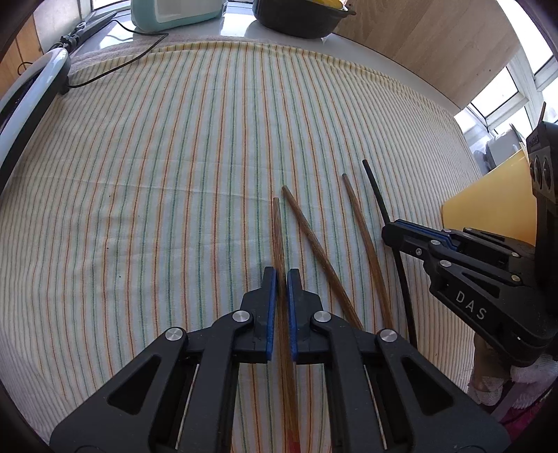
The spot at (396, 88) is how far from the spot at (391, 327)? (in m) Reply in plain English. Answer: Around 0.36 meters.
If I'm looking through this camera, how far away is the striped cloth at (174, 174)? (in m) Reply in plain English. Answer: Close to 0.13 meters.
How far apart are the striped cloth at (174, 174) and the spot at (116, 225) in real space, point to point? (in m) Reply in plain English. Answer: They're about 0.05 meters apart.
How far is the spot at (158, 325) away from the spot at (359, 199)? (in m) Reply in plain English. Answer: They're about 0.17 meters apart.
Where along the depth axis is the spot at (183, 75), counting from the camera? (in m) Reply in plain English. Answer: The depth is 0.16 meters.
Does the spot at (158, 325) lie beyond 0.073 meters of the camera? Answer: yes
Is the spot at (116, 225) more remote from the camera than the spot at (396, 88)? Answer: no
